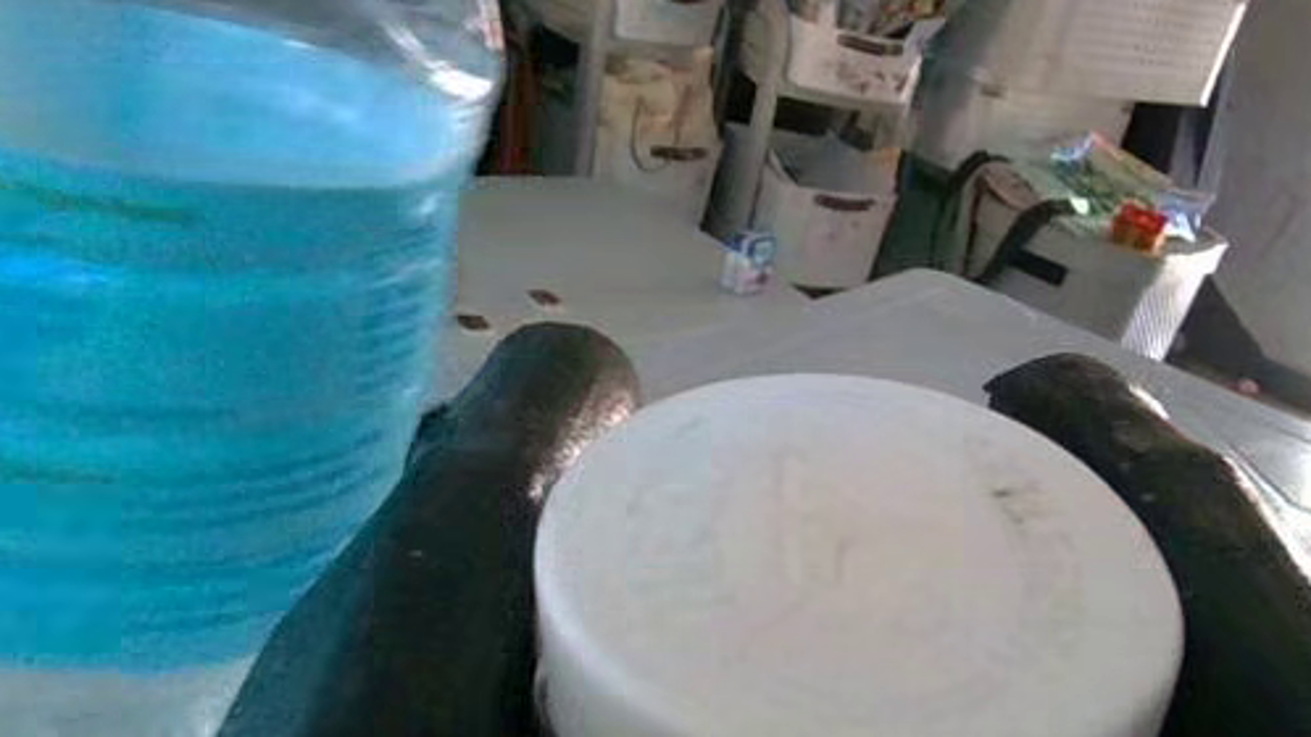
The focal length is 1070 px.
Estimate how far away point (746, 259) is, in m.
1.13
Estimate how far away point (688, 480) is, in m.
0.06
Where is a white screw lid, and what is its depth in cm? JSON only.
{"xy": [859, 622], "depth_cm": 5.6}
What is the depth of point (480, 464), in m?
0.07
